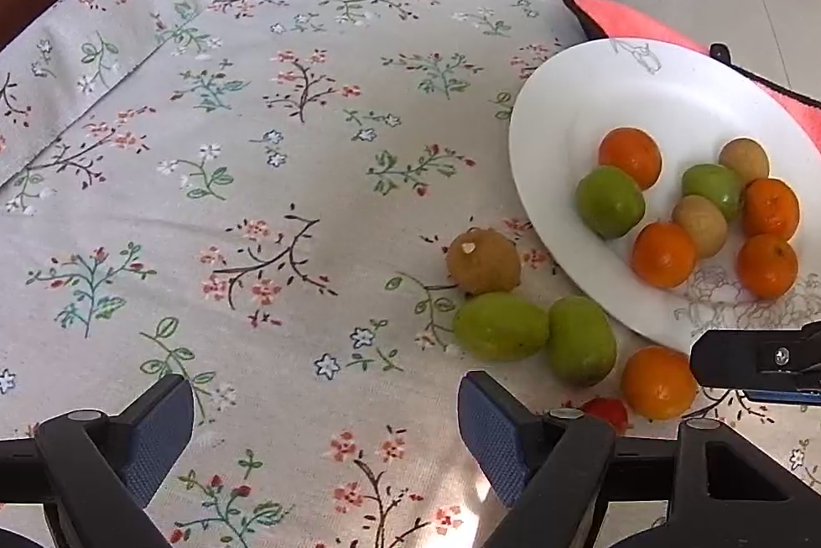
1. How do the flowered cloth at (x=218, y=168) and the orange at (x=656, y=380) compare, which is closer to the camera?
The orange is nearer.
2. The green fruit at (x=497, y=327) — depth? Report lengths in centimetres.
Estimated at 22.5 centimetres.
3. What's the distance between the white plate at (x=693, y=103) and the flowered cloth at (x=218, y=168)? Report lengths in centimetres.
That's roughly 27.5 centimetres.
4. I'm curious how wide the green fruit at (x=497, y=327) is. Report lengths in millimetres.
Looks like 26 millimetres.
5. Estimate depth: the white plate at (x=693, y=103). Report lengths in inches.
The camera is 12.7 inches from the white plate at (x=693, y=103).
